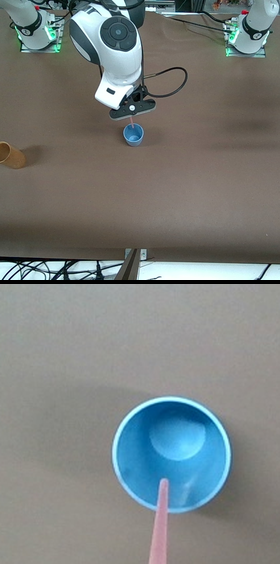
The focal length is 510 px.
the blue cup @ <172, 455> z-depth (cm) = 44.5
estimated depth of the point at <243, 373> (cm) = 42.9
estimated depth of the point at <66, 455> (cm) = 45.6
